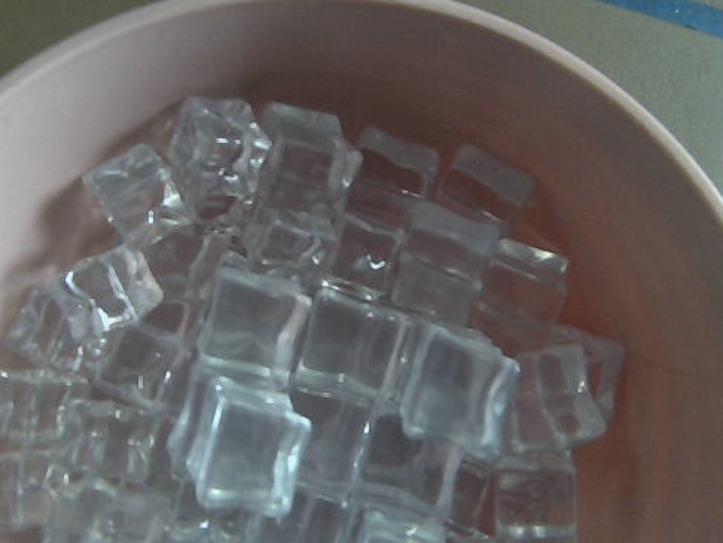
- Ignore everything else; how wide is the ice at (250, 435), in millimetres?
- ~25 mm
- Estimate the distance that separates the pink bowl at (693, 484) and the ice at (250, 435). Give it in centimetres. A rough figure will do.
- ~11 cm
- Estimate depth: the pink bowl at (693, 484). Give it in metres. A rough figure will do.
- ~0.17 m
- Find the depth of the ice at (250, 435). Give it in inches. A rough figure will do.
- ~6 in
